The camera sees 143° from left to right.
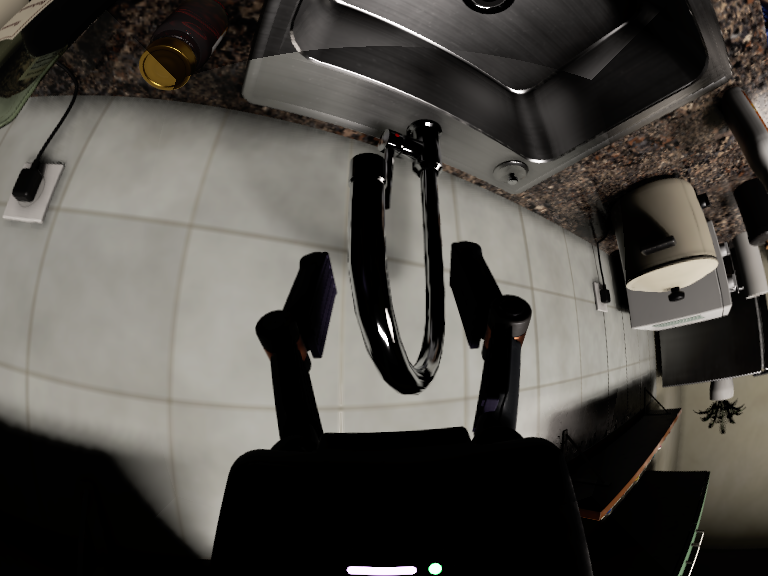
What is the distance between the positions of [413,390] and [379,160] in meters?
0.16

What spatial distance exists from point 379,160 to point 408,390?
160 mm

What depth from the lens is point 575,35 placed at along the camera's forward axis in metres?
0.33

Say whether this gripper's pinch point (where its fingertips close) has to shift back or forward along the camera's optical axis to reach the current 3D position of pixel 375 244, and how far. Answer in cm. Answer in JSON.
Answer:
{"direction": "forward", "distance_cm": 3.7}

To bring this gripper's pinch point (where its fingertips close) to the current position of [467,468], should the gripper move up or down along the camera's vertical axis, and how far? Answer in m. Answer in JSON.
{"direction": "down", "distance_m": 0.035}

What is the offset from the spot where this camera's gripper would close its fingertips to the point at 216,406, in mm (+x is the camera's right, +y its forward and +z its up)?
(-184, 144, -130)

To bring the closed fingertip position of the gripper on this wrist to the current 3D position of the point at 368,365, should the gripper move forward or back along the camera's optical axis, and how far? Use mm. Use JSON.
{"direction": "forward", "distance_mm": 241}

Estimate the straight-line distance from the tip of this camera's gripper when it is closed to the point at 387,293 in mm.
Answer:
41

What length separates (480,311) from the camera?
10.4 centimetres

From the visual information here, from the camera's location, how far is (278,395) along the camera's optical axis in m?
0.09

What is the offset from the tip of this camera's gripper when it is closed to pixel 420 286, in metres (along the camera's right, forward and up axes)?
(0.049, 0.307, 0.000)

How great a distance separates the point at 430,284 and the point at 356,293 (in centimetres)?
18.8

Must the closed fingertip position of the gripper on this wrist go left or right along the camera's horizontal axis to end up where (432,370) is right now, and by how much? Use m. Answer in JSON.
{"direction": "right", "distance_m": 0.040}

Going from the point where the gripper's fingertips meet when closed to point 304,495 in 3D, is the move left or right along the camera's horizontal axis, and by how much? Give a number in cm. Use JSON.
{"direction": "left", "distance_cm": 1.8}

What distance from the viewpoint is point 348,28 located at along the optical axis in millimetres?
327

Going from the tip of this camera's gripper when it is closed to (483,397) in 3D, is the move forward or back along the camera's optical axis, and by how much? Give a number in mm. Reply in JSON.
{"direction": "back", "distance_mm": 60}

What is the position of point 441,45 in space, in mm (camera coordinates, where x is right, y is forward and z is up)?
(99, 408, 417)

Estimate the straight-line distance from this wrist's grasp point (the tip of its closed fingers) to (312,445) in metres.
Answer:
0.08

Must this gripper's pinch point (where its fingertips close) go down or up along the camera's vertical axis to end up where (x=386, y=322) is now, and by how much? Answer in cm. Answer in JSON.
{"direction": "down", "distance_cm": 2.2}

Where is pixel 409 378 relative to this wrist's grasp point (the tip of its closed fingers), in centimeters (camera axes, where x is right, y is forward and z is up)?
(1.4, 6.9, -6.4)
